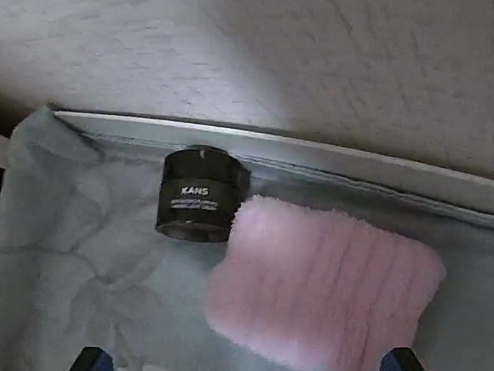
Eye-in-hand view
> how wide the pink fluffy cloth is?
7.3 centimetres.
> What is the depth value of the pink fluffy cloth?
14.8 centimetres.
